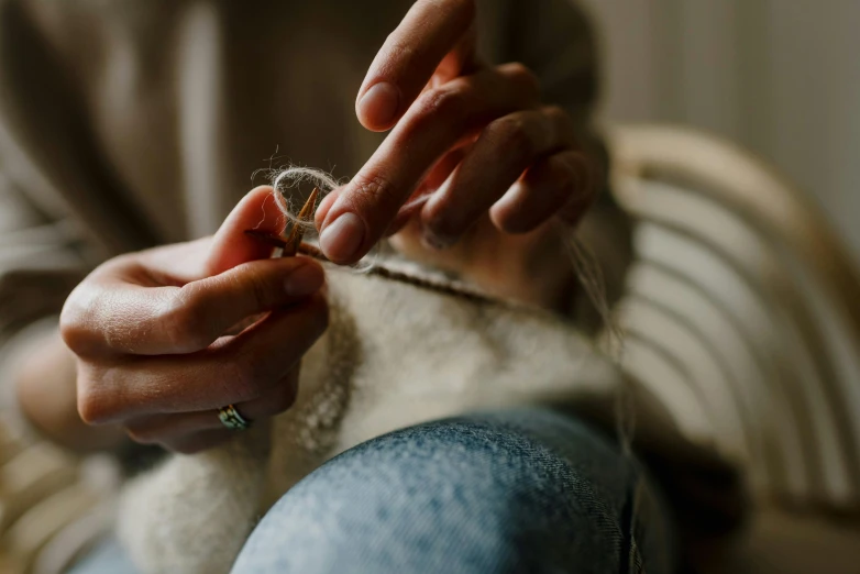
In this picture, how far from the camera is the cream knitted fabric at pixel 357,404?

Roughly 28.8 cm.

